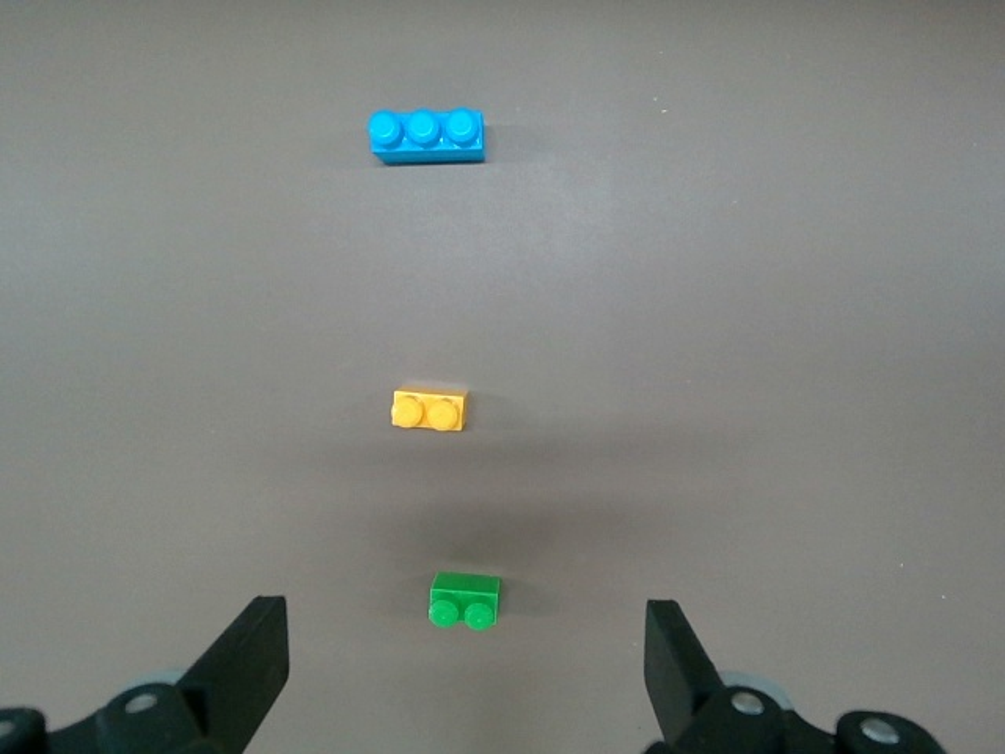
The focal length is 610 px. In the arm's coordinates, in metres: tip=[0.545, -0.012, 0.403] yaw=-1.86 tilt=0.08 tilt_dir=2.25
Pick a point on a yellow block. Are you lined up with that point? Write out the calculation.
Yellow block: at (429, 410)
Where the gripper would land: (515, 383)
Error right in the picture ≈ -0.074 m
Error up in the picture ≈ -0.016 m
Picture right, in the arm's axes = (cos(yaw), sin(yaw)) = (cos(-1.86), sin(-1.86)) = (-0.285, -0.958)
Picture up, in the arm's axes = (-sin(yaw), cos(yaw)) = (0.958, -0.285)
Move = error right × picture right + error up × picture up = -0.074 × (-0.285, -0.958) + (-0.016) × (0.958, -0.285) = (0.006, 0.075) m
Goal = tip + move = (0.545, -0.012) + (0.006, 0.075) = (0.551, 0.063) m
Distance to move = √(0.006² + 0.075²) = 0.075 m
Lined up (within 0.02 m)? 0.075 ≥ 0.02, so no
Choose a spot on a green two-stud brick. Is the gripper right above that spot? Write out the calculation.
Green two-stud brick: at (467, 602)
Where the gripper would land: (515, 383)
Error right in the picture ≈ -0.047 m
Error up in the picture ≈ -0.197 m
Picture right, in the arm's axes = (cos(yaw), sin(yaw)) = (cos(-1.86), sin(-1.86)) = (-0.285, -0.958)
Picture up, in the arm's axes = (-sin(yaw), cos(yaw)) = (0.958, -0.285)
Move = error right × picture right + error up × picture up = -0.047 × (-0.285, -0.958) + (-0.197) × (0.958, -0.285) = (-0.175, 0.101) m
Goal = tip + move = (0.545, -0.012) + (-0.175, 0.101) = (0.370, 0.089) m
Distance to move = √((-0.175)² + 0.101²) = 0.202 m
Lined up (within 0.02 m)? 0.202 ≥ 0.02, so no
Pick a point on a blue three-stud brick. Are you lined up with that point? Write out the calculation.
Blue three-stud brick: at (427, 135)
Where the gripper would land: (515, 383)
Error right in the picture ≈ -0.069 m
Error up in the picture ≈ 0.214 m
Picture right, in the arm's axes = (cos(yaw), sin(yaw)) = (cos(-1.86), sin(-1.86)) = (-0.285, -0.958)
Picture up, in the arm's axes = (-sin(yaw), cos(yaw)) = (0.958, -0.285)
Move = error right × picture right + error up × picture up = -0.069 × (-0.285, -0.958) + 0.214 × (0.958, -0.285) = (0.225, 0.005) m
Goal = tip + move = (0.545, -0.012) + (0.225, 0.005) = (0.770, -0.007) m
Distance to move = √(0.225² + 0.005²) = 0.225 m
Lined up (within 0.02 m)? 0.225 ≥ 0.02, so no
